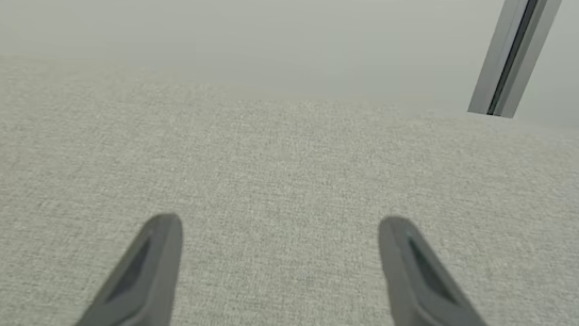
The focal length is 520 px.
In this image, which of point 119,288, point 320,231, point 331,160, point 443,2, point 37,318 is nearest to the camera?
point 119,288

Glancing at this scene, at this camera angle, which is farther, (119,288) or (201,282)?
(201,282)

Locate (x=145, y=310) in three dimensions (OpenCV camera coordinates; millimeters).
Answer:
(-22, 23, 80)

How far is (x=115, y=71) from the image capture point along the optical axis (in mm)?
445

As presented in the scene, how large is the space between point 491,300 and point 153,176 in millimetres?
187

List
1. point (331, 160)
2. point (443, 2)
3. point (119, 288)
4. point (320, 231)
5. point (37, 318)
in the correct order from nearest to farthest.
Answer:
point (119, 288) → point (37, 318) → point (320, 231) → point (331, 160) → point (443, 2)

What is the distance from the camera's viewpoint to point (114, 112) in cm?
36.7

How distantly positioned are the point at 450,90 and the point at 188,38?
375 mm

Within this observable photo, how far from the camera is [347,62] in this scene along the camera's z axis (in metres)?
0.737

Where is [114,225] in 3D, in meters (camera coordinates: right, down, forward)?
(-0.085, 0.030, 0.253)

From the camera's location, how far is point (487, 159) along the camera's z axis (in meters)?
0.352

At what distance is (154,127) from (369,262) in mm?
179

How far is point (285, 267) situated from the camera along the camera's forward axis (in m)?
0.238

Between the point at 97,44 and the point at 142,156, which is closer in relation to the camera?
the point at 142,156

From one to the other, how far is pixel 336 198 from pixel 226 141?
0.300 ft

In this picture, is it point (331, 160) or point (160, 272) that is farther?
point (331, 160)

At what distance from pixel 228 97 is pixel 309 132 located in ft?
0.282

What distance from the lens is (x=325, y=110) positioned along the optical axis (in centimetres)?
40.9

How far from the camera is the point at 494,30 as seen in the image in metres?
0.702

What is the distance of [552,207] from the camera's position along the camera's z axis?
30.4 centimetres

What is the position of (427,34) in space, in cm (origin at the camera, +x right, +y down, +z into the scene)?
(18.5, -17.2, 71.0)

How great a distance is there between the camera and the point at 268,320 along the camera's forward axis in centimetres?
21.1

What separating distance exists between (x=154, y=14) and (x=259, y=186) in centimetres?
51.0
